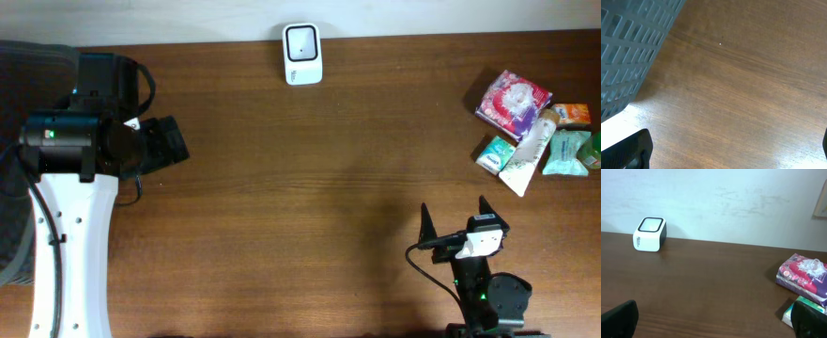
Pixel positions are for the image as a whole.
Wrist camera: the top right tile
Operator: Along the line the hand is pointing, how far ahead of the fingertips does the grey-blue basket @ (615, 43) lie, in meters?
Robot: Along the tool axis, the grey-blue basket @ (615, 43) sits beyond the tool tip by 0.140 m.
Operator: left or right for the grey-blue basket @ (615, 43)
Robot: To line up with the grey-blue basket @ (615, 43), the gripper must shift left.
